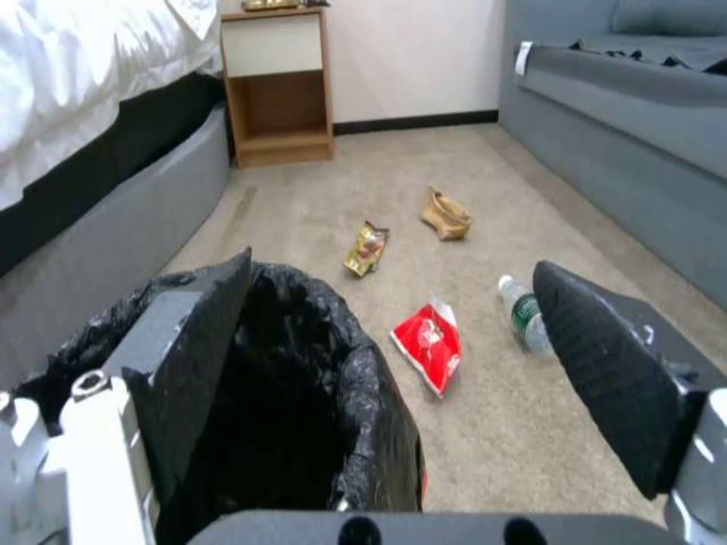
distance camera to the bin wall seen at (379, 424)	21 cm.
farthest of the point at (276, 210) and the point at (682, 457)	The point at (276, 210).
est. distance the bin wall seen at (379, 424) to the point at (682, 457)	14 cm.
the point at (67, 210) depth	68 cm.
straight-line distance the point at (558, 70) to the point at (276, 210)	99 cm.
the point at (120, 238) observed depth	82 cm.
depth reading for the point at (558, 70)	120 cm.
range the point at (120, 238) to the point at (273, 138)	87 cm.
